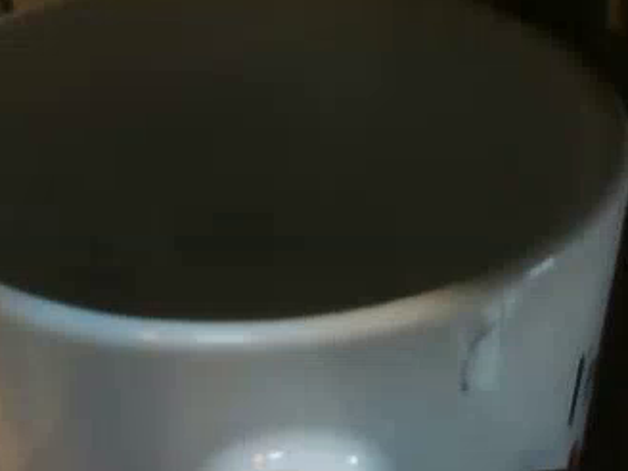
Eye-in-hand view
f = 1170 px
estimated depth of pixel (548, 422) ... 11 cm.
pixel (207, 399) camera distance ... 9 cm.
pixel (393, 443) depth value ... 10 cm.
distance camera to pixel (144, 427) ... 9 cm.
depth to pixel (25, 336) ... 9 cm.
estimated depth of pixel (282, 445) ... 9 cm.
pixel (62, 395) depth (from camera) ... 9 cm.
